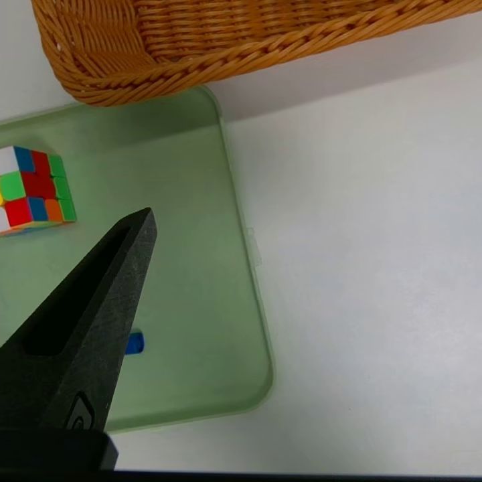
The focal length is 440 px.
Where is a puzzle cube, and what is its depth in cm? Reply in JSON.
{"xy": [9, 188], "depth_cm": 30.3}
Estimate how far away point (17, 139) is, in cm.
35.8
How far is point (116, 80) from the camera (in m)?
0.26
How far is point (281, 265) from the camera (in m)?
0.35
